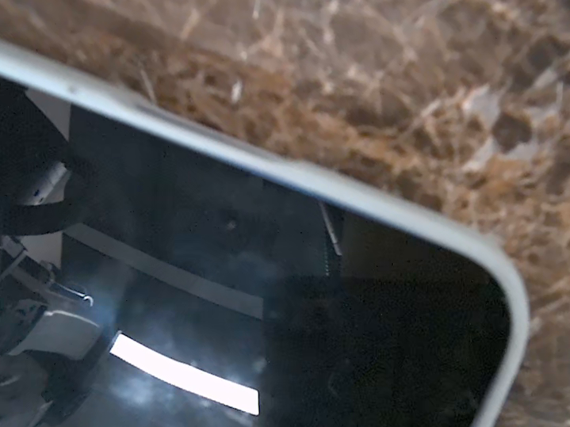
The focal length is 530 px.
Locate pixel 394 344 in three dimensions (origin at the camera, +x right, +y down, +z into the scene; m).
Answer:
(0.018, 0.020, 0.084)

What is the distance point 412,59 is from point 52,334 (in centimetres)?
7.4

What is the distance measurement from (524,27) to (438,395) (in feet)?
0.179

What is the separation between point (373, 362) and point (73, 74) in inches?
2.47

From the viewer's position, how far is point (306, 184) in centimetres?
8.4

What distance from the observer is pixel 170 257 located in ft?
0.300

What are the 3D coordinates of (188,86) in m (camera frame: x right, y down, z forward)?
(-0.014, -0.017, 0.089)

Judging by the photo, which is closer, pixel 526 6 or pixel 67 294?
pixel 526 6

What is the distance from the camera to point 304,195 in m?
0.084

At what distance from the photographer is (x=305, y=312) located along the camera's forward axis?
0.088 m

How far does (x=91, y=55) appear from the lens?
0.302ft

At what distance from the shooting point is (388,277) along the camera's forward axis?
0.083 metres

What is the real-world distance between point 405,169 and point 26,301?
0.220 feet

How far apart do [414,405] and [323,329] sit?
0.020 metres

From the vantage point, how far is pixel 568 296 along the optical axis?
0.262 ft

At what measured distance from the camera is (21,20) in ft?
0.307

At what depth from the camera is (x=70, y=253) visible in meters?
0.095

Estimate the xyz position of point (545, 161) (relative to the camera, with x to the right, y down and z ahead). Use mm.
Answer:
(40, -7, 78)
